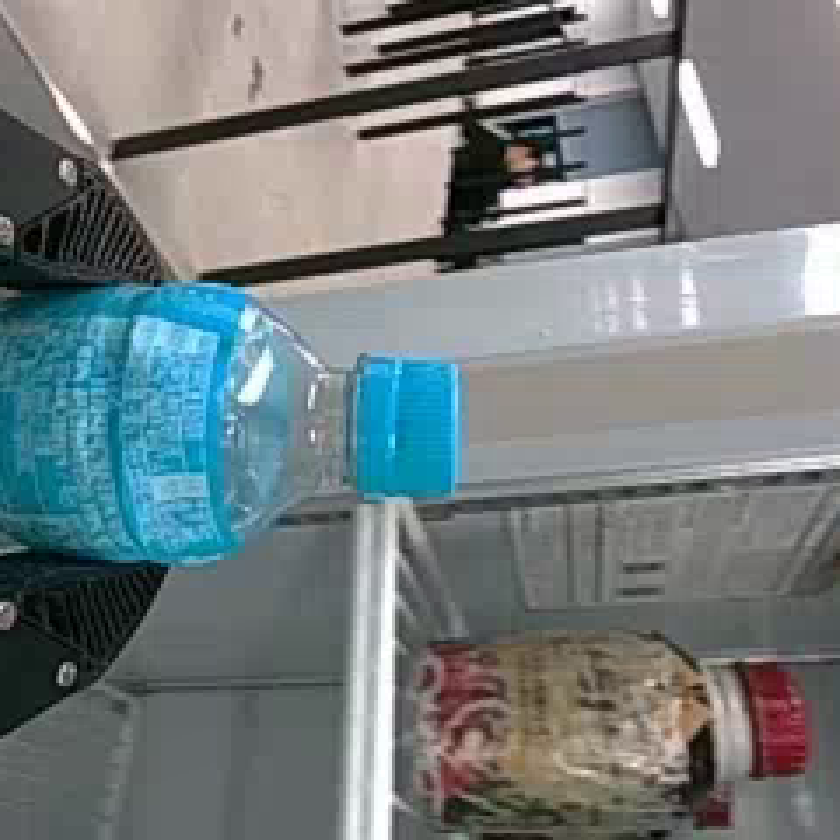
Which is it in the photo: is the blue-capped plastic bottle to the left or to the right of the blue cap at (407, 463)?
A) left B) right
A
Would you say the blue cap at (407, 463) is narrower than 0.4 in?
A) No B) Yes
A
